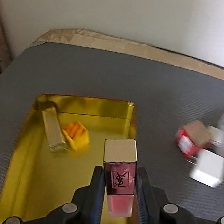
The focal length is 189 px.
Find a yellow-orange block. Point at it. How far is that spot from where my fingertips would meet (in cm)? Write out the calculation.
Where the fingertips would meet: at (119, 168), depth ≈ 13.1 cm
Yellow-orange block: at (76, 137), depth ≈ 30.1 cm
Forward = object depth - fingertip depth = 30.1 - 13.1 = 17.0 cm
Right of the fingertips ≈ -7.0 cm
Down from the fingertips ≈ -0.6 cm
Straight-line distance = √(forward² + right² + down²) = √(17.0² + (-7.0)² + (-0.6)²) = 18.4 cm
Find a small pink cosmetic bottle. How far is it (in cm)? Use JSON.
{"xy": [120, 151], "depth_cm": 11.7}
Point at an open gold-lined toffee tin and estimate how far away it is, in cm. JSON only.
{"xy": [30, 170], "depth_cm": 28.0}
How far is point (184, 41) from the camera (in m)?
0.51
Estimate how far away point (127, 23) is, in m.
0.51
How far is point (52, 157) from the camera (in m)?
0.30
